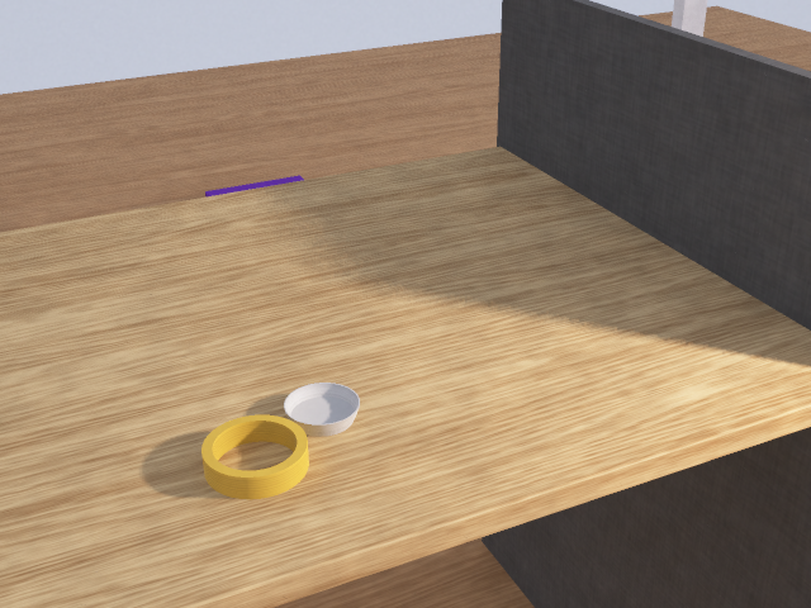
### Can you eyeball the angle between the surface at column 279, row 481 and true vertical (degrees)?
0°

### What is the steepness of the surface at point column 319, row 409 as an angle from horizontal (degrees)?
0°

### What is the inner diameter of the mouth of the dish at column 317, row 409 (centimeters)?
7.1 cm

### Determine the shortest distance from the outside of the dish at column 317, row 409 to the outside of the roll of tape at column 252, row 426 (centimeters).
0.9 cm

